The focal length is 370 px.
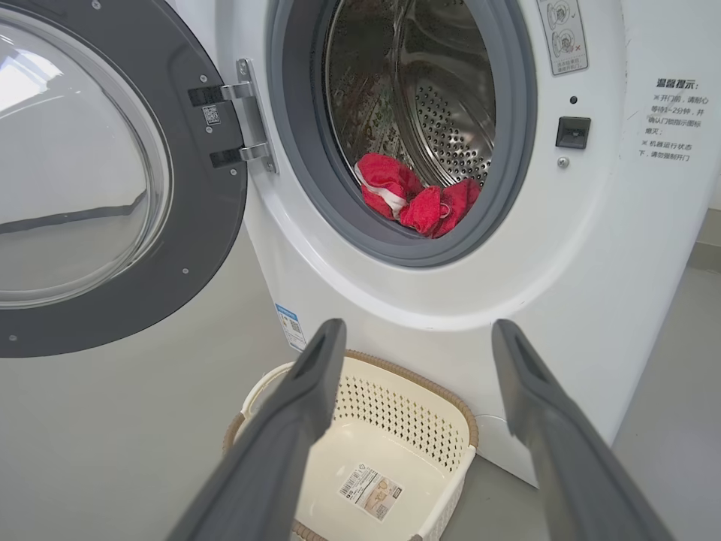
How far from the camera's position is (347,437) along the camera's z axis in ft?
2.02

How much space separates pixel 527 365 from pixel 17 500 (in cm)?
88.6

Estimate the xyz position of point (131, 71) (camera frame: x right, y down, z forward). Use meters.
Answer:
(-0.245, -0.213, 0.437)

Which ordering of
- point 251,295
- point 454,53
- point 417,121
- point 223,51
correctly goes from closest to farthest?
point 223,51, point 454,53, point 417,121, point 251,295

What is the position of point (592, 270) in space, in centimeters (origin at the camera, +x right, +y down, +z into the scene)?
(19.0, 0.0, 28.3)

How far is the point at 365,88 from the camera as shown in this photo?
2.338 ft

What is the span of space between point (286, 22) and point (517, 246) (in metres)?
0.34

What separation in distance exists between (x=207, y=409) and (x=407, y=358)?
17.44 inches

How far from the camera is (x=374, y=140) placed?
0.73m

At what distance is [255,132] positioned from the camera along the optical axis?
54.1 cm

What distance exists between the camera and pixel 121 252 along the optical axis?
45.5cm

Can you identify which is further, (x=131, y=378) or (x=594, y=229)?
(x=131, y=378)

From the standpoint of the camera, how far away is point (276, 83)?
48.1 centimetres

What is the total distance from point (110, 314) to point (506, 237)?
505mm

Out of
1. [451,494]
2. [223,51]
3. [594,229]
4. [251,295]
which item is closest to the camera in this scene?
[594,229]

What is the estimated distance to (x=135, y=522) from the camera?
0.55m

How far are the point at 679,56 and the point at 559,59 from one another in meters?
0.08

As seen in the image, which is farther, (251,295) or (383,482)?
(251,295)

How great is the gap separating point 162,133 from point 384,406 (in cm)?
48.0

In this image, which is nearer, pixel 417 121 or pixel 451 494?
pixel 451 494

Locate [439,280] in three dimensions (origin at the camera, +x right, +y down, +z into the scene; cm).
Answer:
(9.5, 1.3, 43.7)

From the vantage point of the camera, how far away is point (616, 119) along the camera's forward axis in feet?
0.79

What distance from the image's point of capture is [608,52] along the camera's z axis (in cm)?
23.4
